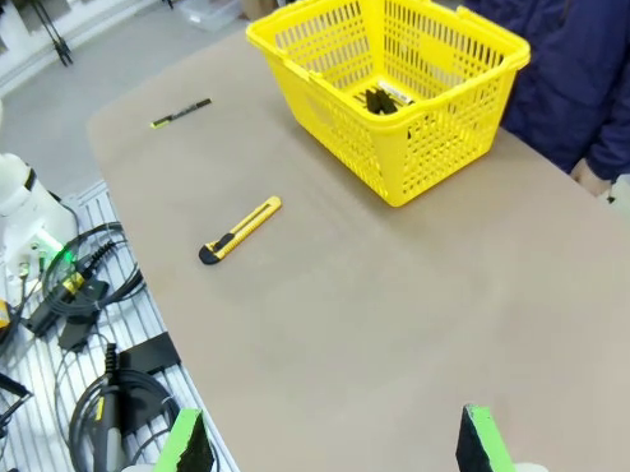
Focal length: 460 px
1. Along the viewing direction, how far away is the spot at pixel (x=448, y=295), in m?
roughly 0.542 metres
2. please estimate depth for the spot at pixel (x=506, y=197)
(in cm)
roughly 58.9 centimetres
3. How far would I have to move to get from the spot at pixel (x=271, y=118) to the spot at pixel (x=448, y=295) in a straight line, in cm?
roughly 49.0 centimetres
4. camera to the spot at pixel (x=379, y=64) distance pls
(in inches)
roughly 30.5 inches
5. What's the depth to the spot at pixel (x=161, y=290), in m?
roughly 0.677 metres
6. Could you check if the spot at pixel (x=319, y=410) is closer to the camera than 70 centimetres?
yes
